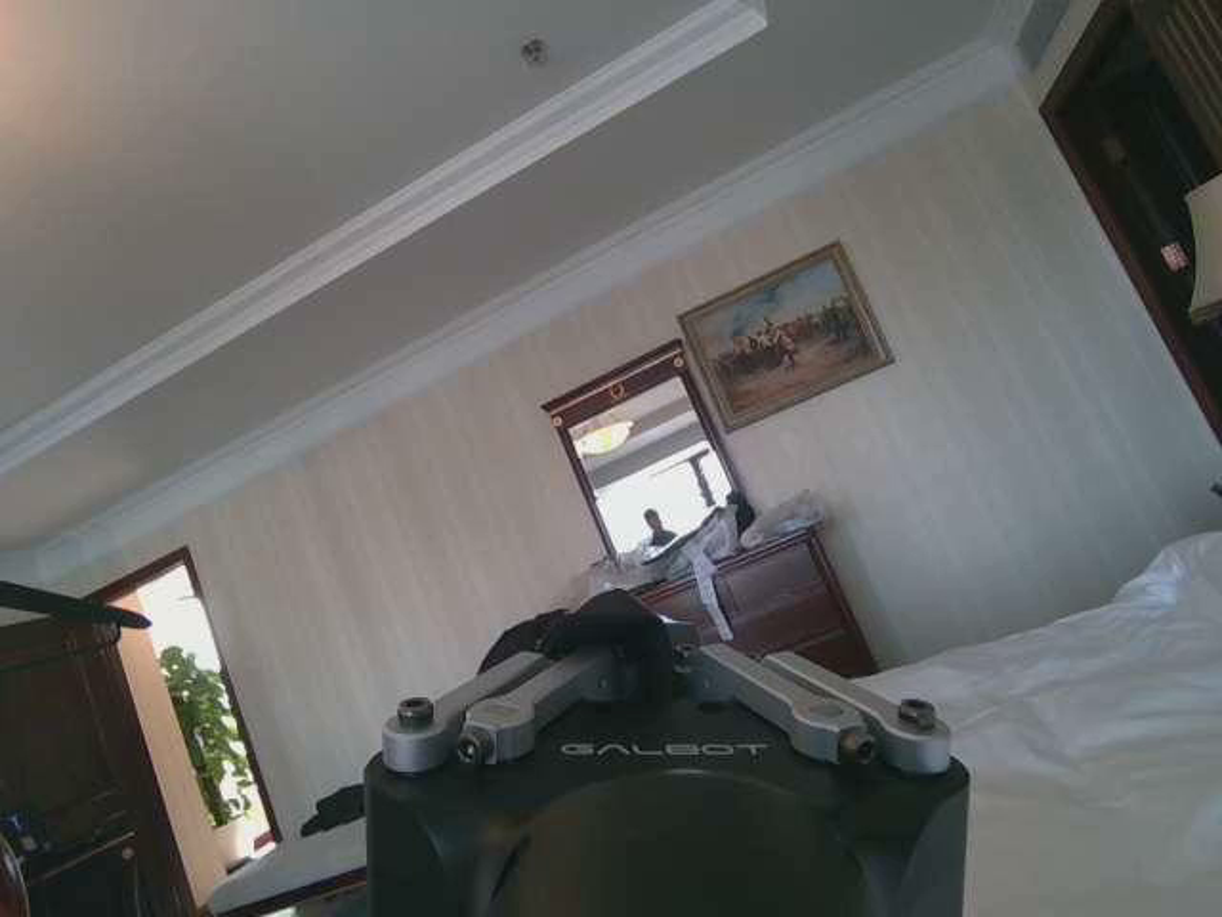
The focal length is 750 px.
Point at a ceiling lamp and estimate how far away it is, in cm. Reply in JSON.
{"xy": [608, 438], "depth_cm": 359.2}
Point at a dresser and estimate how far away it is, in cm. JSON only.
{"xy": [783, 600], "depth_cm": 291.5}
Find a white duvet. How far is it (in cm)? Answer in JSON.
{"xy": [1083, 717], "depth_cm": 92.5}
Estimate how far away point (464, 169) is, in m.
2.771
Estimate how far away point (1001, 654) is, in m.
1.304
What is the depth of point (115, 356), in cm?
309.4
